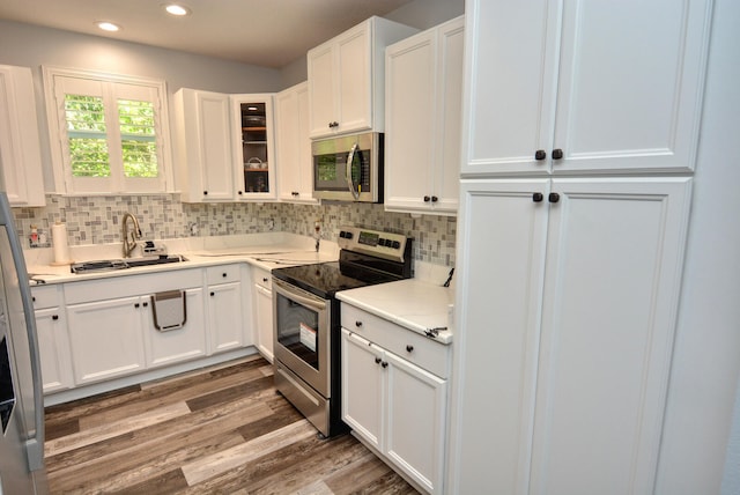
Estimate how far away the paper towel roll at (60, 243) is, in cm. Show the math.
Edge pixels: (58, 222), (63, 265)
Physical span ~ 32.2 cm
Span in the image = sqrt((63 - 58)**2 + (265 - 222)**2) = 43 px
Focal length ~ 400 px
Depth = focal length * physical span / span in the image = 400 * 32.2 / 43 = 299.5 cm
